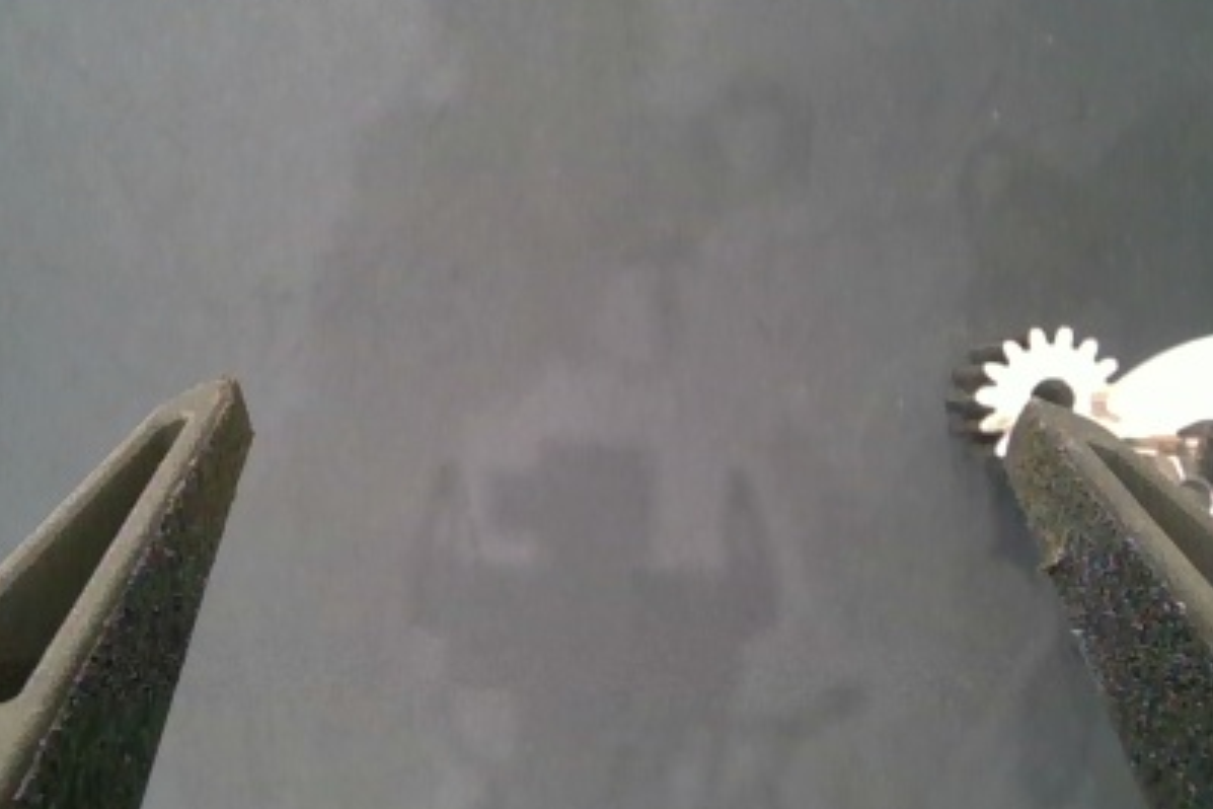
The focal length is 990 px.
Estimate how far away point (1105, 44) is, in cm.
36.6
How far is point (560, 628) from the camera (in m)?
0.376
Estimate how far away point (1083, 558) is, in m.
0.108
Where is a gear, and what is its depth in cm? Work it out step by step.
Position in the image: (1056, 372)
Opposite edges: (965, 413), (1100, 356)
Span in pixels = √((1100 − 965)² + (413 − 356)²) = 147 px
Physical span ≈ 5.2 cm
Distance from the camera = focal length × physical span ÷ span in pixels = 990 × 5.2 ÷ 147 = 35.0 cm
